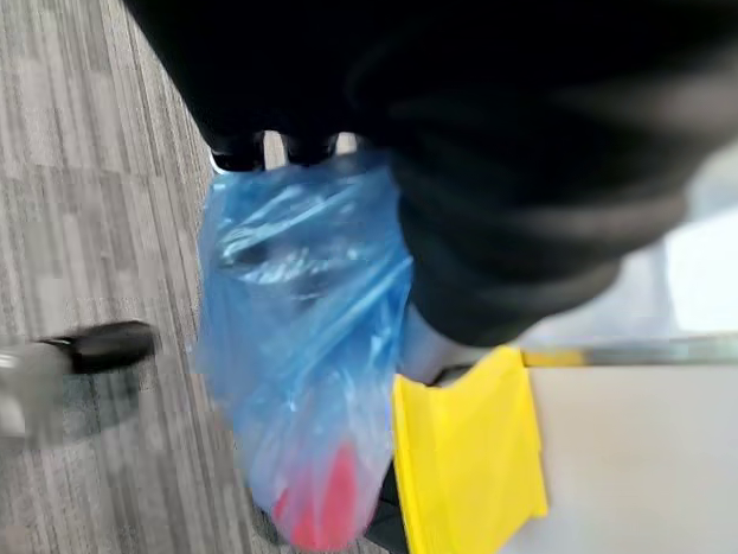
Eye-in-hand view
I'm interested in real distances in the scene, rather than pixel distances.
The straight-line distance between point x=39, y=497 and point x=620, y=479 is 82.7 cm.
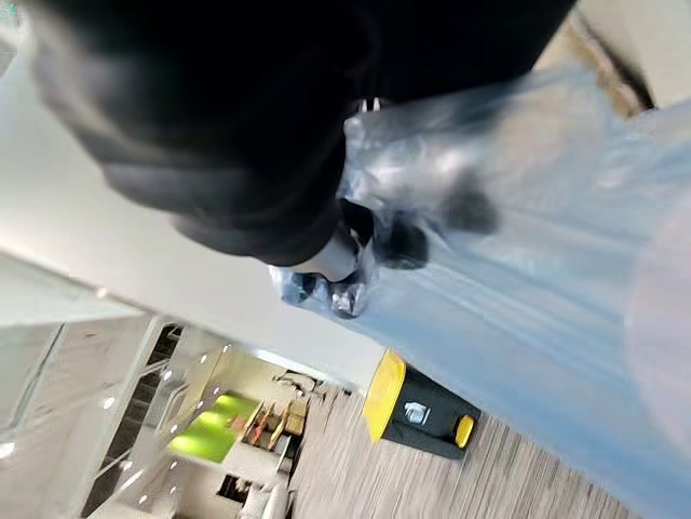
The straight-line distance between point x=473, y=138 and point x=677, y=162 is 9.6 cm.
